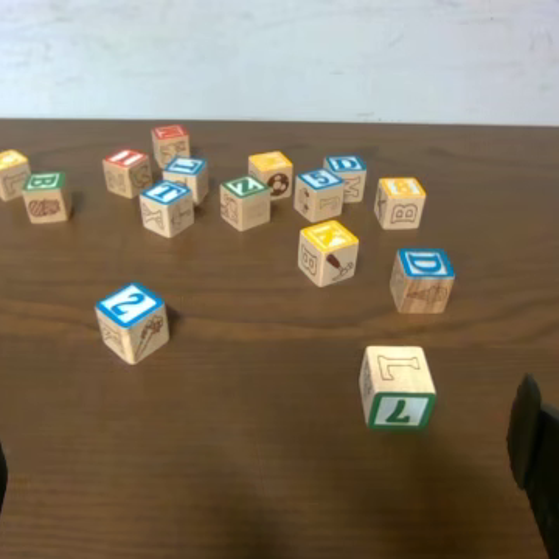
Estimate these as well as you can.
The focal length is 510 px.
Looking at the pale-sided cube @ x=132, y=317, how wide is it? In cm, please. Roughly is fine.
approx. 4 centimeters
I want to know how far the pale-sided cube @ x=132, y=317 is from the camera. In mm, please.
approx. 280 millimeters
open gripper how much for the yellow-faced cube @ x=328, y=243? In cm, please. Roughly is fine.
approx. 4 centimeters
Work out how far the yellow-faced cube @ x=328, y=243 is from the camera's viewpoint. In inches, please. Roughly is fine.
approx. 13 inches
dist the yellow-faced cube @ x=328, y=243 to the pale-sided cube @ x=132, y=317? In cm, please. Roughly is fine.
approx. 14 centimeters
